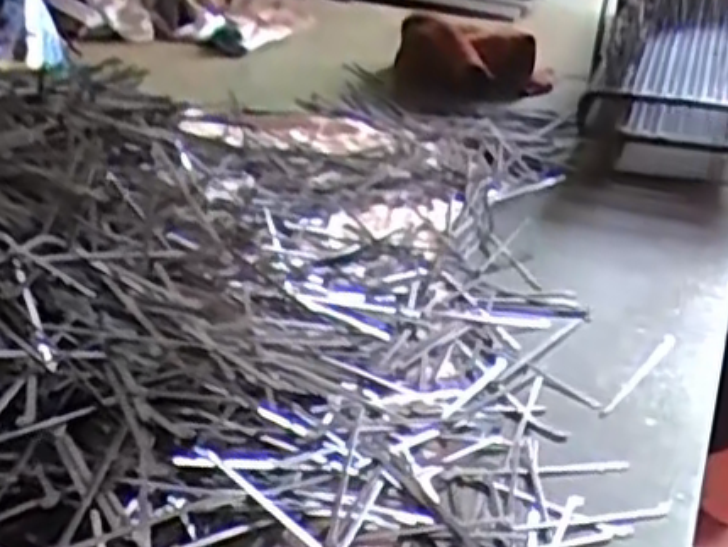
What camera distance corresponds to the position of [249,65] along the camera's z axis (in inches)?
49.81

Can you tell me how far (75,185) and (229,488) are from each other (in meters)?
0.209

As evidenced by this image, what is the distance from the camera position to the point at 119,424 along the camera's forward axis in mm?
524

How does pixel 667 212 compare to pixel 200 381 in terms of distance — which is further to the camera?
pixel 667 212

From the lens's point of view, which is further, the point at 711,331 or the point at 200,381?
the point at 711,331

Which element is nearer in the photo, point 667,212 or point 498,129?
point 667,212

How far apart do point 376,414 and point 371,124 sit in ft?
1.602

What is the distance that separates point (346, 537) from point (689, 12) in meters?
0.946

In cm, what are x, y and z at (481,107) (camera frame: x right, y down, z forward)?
(12.9, -18.0, 114.6)

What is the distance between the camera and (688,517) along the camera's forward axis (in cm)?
56.9

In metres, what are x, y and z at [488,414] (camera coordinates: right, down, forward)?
(0.078, 0.088, 0.647)

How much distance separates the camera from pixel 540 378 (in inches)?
26.87

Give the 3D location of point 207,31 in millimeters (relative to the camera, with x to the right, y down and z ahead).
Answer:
(-185, -289, 1304)

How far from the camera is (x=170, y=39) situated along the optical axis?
131.1 centimetres

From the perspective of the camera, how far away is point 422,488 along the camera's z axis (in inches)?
22.97

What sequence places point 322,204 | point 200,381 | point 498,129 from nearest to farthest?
point 200,381 → point 322,204 → point 498,129

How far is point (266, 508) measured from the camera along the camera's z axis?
543 millimetres

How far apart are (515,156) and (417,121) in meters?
0.119

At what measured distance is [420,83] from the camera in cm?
121.8

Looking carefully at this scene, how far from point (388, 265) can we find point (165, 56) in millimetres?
603

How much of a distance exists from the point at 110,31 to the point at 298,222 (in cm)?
56.6

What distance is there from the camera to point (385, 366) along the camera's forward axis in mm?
694

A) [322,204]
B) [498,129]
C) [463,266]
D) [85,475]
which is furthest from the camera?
[498,129]
